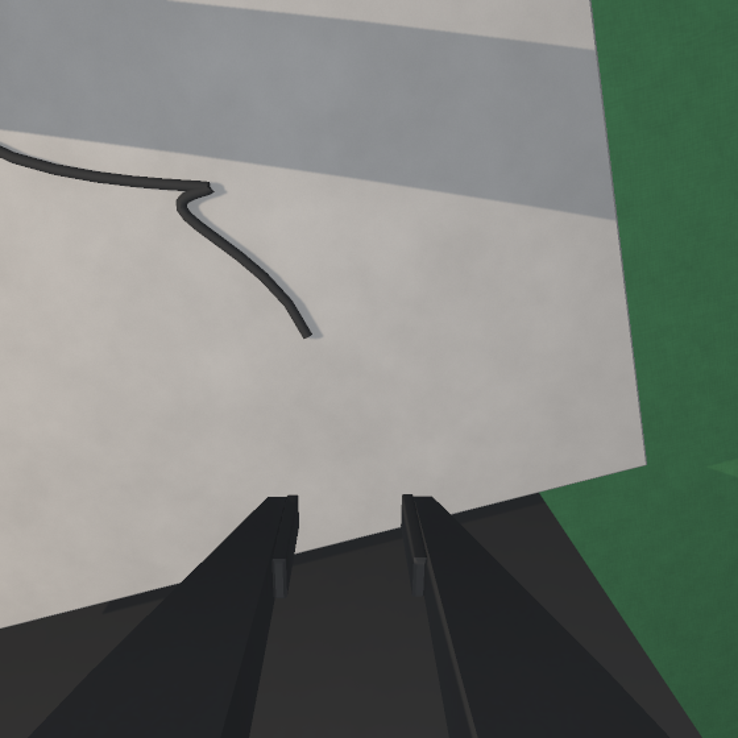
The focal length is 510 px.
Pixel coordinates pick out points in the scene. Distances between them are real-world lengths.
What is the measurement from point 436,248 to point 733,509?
148.9 centimetres

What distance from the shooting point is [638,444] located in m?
0.370

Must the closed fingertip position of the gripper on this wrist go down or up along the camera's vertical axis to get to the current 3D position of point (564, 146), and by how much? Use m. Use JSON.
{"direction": "up", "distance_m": 0.162}

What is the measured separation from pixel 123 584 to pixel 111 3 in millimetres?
383

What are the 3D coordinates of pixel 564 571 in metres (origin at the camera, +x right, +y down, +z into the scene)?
(0.247, 0.256, 0.649)

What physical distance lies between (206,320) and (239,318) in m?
0.021

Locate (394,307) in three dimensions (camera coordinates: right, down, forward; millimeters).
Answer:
(17, -40, 336)

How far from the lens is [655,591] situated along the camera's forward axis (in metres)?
1.458

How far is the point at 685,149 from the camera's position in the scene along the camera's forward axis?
3.659 feet

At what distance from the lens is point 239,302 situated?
33.1 cm

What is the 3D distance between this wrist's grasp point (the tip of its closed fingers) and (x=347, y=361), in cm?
24.5

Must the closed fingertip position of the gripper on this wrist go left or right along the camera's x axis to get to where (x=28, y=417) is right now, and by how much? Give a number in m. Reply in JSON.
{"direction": "left", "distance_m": 0.228}

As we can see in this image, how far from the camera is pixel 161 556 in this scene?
0.385 m

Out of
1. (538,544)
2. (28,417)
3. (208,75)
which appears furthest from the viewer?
(538,544)

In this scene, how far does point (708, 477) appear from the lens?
1.356 m

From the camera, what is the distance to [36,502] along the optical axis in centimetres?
36.9

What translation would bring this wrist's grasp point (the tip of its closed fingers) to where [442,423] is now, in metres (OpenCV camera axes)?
(0.055, 0.010, 0.258)

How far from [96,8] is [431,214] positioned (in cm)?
21.7

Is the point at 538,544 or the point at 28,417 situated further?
the point at 538,544

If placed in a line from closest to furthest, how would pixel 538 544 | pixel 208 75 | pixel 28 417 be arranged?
pixel 208 75 → pixel 28 417 → pixel 538 544

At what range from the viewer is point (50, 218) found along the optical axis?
31.3 centimetres

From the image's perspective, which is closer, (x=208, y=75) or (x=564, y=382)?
(x=208, y=75)

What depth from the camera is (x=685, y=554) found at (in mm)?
1424

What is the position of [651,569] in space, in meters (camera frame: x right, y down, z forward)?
(0.790, 0.561, 1.436)

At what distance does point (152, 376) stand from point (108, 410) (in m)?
0.040

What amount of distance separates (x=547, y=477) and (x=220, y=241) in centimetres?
27.8
